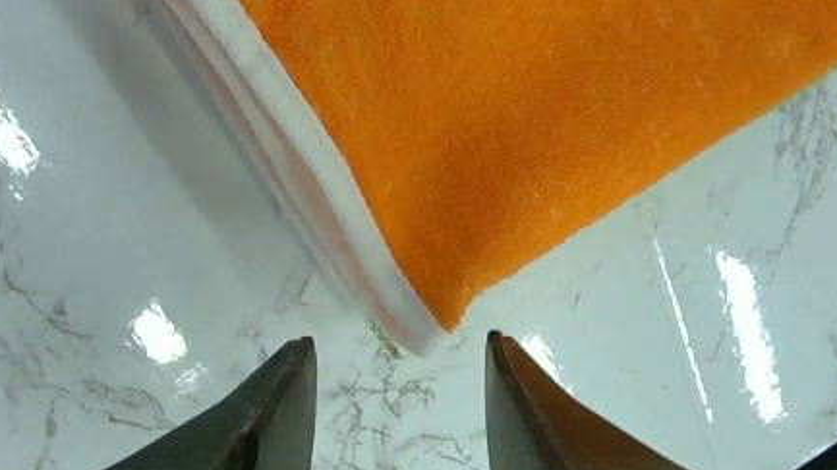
How far should I advance the hand so its fingertips are level with the towel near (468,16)?
[1] 59 mm [2] 88 mm [3] 39 mm
1
How far is the towel laterally from where the fingertips are?
right 15 mm
